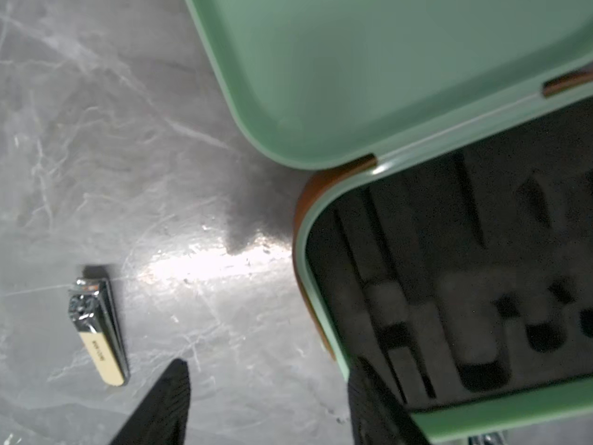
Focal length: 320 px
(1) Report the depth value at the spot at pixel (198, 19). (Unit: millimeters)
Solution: Looks like 89 mm.
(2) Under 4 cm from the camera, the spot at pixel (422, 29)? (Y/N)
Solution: N.
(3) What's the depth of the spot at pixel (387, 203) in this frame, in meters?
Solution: The camera is 0.102 m from the spot at pixel (387, 203).
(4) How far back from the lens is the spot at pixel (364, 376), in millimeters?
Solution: Roughly 91 mm.
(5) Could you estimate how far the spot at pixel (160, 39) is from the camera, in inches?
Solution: I'd estimate 3.6 in.
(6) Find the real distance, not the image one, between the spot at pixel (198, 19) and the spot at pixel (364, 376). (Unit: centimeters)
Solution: About 10.6 cm, straight-line.
